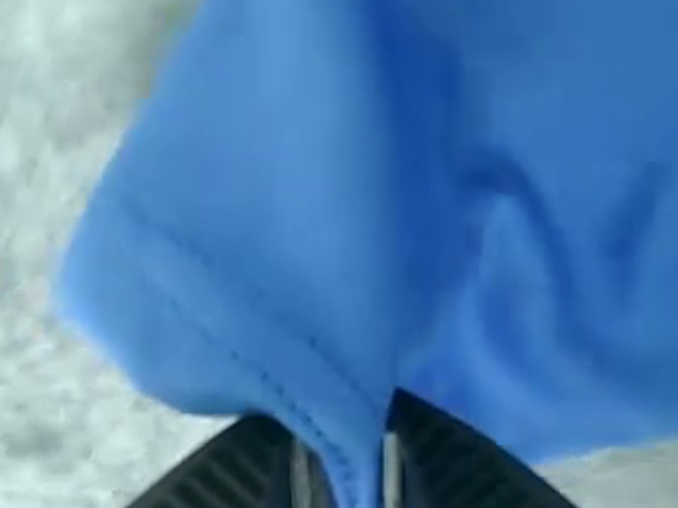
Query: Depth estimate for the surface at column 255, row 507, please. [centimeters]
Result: 10.6 centimeters
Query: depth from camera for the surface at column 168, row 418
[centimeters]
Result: 20.0 centimeters
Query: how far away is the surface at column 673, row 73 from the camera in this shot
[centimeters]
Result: 15.4 centimeters
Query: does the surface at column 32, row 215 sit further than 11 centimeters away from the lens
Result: yes
